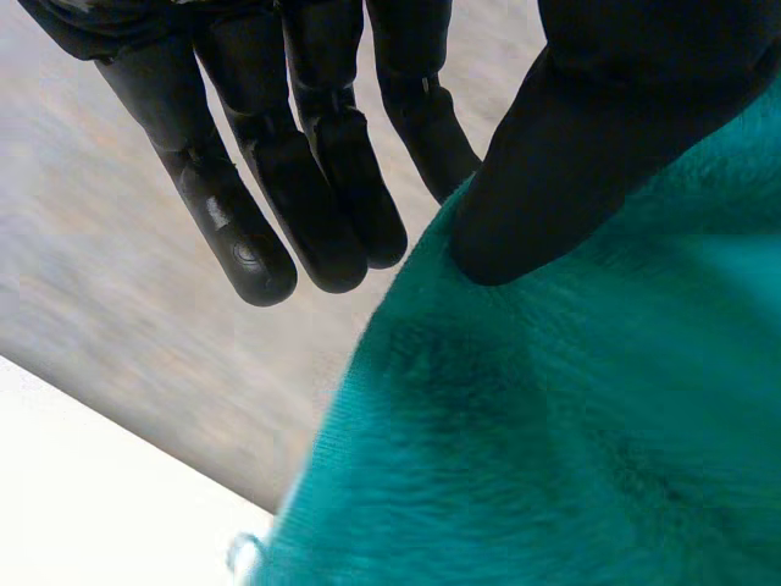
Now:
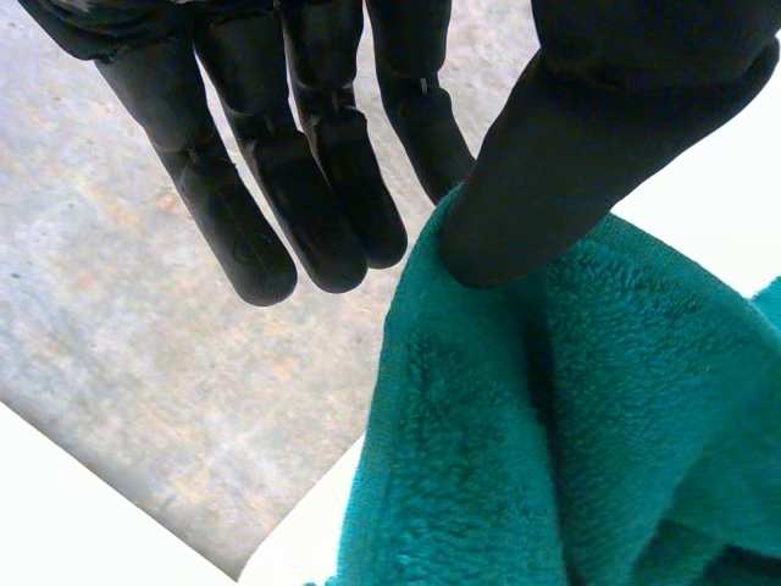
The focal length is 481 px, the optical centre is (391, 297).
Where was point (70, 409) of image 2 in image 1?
[82, 359]
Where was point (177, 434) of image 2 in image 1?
[201, 376]
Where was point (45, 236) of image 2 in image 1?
[22, 167]
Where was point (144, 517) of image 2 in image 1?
[177, 463]
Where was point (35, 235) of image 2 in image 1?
[10, 166]
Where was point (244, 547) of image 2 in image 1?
[284, 485]
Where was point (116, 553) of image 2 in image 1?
[155, 502]
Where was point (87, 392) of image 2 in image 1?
[97, 340]
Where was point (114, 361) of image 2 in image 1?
[122, 304]
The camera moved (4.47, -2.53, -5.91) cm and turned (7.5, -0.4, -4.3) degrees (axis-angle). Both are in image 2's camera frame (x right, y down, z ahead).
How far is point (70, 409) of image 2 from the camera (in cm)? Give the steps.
Same point in image 1: (82, 359)
Lens distortion: small
With the camera's turn undone = (82, 359) rotated by (-7.5, 0.4, 4.3) degrees = (74, 400)
Disparity in y = 400 - 409 = -9 px, too small to triangulate
Depth: about 60.7 cm
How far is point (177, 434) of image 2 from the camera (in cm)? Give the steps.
Same point in image 1: (201, 376)
Lens distortion: small
With the camera's turn undone = (201, 376) rotated by (-7.5, 0.4, 4.3) degrees = (192, 427)
Disparity in x = 192 - 177 = 15 px
Pixels from centre = 192 - 391 = -199 px
Depth = (focal length * move right - pixels from centre * move ahead) / disparity = (481 * 4.47 - (-199) * (-5.91)) / 15 = (2150.07 - 1176.09) / 15 = 973.98 / 15 = 64.9 cm
